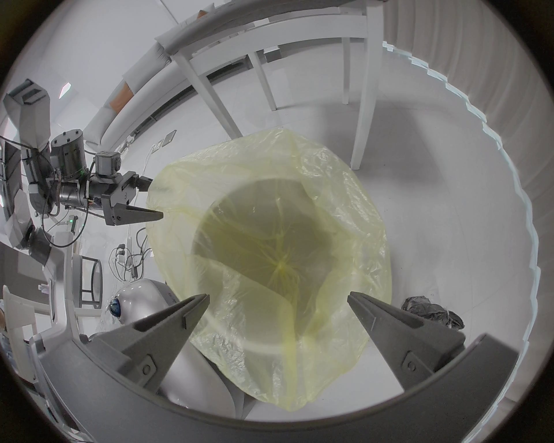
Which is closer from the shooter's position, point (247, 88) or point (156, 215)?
point (156, 215)

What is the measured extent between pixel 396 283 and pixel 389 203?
21.6 cm

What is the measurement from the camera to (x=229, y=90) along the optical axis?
87.5 centimetres

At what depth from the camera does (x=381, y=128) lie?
0.426 metres

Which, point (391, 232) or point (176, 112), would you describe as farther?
point (176, 112)

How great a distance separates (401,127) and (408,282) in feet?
1.797

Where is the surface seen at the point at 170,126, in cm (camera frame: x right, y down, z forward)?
(-91.7, -82.6, 98.9)

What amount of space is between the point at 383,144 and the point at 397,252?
1.170ft

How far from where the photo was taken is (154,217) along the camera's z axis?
0.175 m

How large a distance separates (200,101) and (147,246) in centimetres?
119.4

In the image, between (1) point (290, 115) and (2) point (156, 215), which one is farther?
(1) point (290, 115)

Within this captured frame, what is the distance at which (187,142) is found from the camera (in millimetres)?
765

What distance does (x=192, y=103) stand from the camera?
1.019 meters

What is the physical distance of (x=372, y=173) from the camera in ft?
1.287

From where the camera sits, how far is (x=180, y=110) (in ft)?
3.475

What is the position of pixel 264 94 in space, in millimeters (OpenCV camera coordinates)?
(-69, -738, 701)

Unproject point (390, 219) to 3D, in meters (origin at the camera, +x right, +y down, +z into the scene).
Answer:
(0.306, -0.007, 0.342)

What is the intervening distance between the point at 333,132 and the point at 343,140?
0.055 m

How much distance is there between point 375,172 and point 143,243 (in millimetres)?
1061

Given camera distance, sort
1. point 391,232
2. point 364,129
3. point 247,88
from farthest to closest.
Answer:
point 247,88, point 391,232, point 364,129

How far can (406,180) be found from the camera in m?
0.353

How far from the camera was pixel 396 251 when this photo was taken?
315 mm

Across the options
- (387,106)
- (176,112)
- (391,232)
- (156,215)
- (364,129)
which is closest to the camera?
(156,215)
